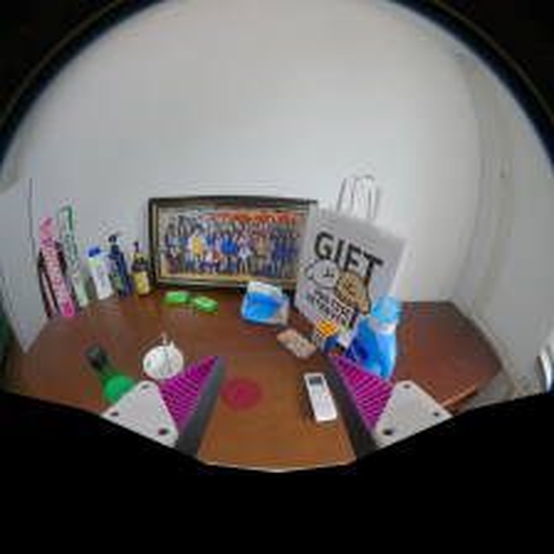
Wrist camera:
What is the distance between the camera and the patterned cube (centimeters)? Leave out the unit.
56
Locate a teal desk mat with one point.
teal desk mat not found
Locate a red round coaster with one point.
column 241, row 392
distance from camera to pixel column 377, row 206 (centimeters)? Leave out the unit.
45
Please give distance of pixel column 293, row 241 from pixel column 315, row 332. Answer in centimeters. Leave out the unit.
34
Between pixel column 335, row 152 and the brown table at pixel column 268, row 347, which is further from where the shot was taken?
pixel column 335, row 152
